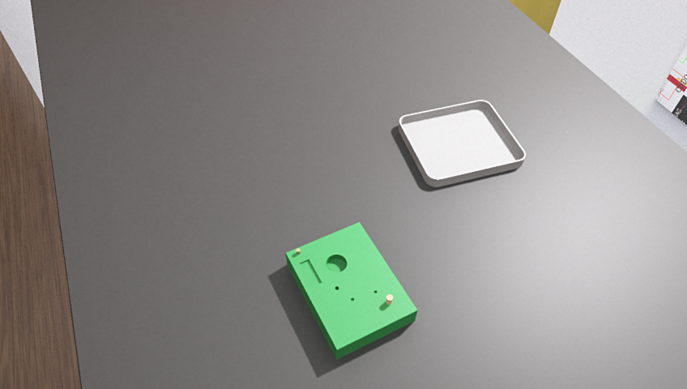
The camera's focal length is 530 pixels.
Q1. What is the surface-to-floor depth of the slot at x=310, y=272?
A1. 0.3 cm

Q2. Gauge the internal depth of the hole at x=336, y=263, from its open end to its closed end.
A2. 1.1 cm

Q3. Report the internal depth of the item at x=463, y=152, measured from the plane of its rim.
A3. 1.6 cm

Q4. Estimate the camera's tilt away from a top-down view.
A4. 39°

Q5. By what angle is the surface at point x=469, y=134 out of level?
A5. 0°

